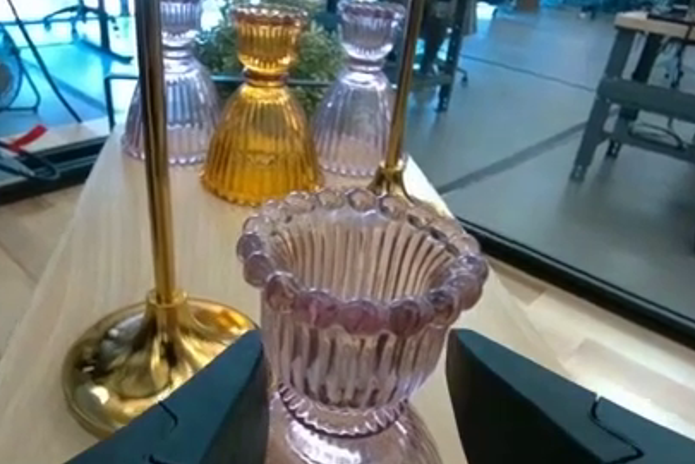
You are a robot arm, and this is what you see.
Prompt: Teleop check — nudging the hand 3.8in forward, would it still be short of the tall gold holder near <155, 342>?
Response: No.

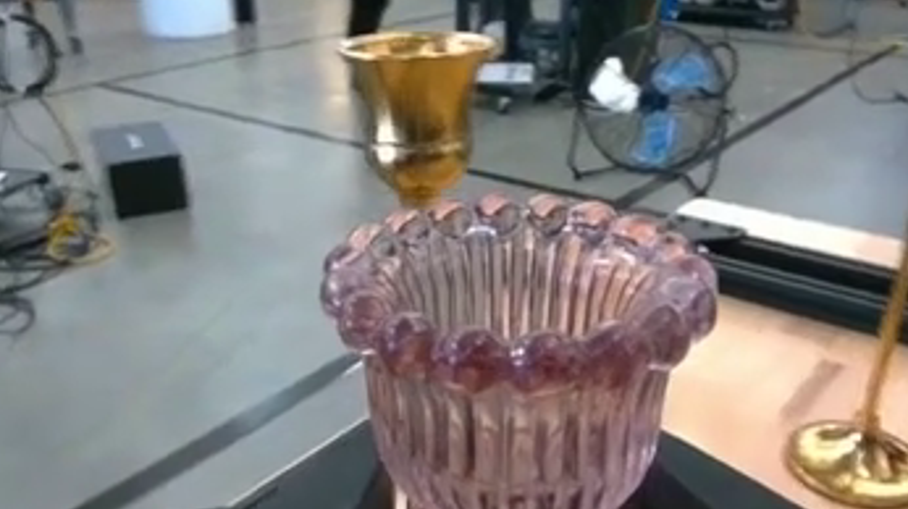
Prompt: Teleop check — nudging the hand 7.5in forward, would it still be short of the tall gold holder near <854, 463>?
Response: Yes.

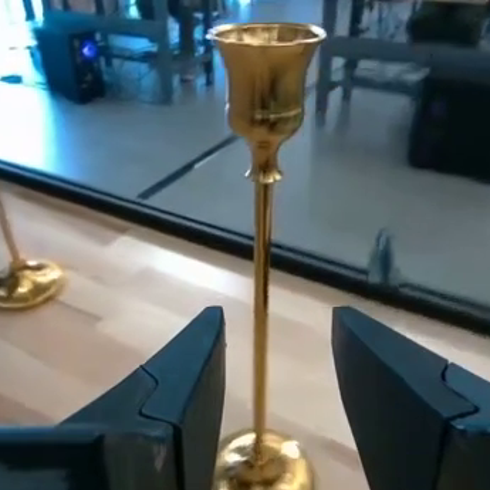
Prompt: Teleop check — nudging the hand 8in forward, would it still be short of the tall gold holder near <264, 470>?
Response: No.

